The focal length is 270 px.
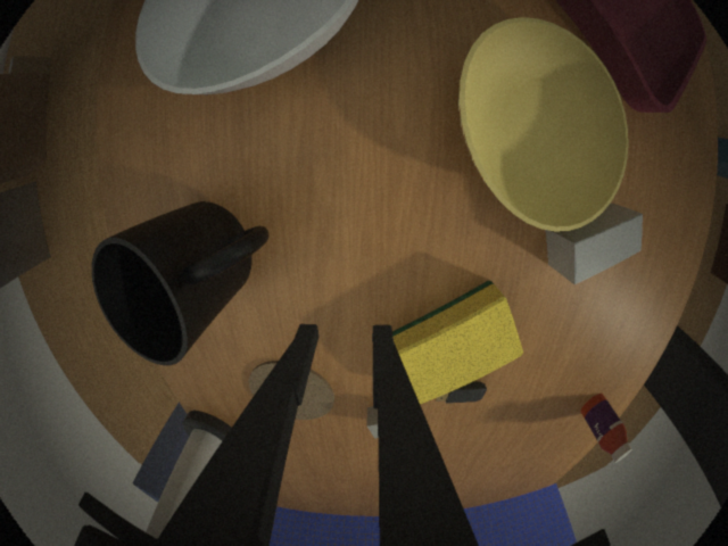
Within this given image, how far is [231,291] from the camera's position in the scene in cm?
16.1

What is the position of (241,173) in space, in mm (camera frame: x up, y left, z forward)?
(68, 84, 161)

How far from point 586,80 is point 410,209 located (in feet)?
0.553

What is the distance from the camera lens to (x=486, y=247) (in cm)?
17.8

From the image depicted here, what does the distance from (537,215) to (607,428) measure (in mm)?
341

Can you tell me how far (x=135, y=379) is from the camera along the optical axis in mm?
1506

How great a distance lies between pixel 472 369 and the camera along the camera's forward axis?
0.188 m

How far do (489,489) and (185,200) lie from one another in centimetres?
68.9

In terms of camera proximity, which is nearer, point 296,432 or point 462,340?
point 462,340

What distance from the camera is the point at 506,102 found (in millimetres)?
131

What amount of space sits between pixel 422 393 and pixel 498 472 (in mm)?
360

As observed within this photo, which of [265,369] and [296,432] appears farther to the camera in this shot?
[296,432]

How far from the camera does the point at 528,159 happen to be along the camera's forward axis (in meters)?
0.146

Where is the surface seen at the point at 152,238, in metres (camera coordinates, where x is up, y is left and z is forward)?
(0.017, 0.104, 0.102)

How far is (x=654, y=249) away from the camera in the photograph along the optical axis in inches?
6.56

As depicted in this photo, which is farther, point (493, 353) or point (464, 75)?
point (493, 353)

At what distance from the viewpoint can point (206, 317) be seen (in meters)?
0.130
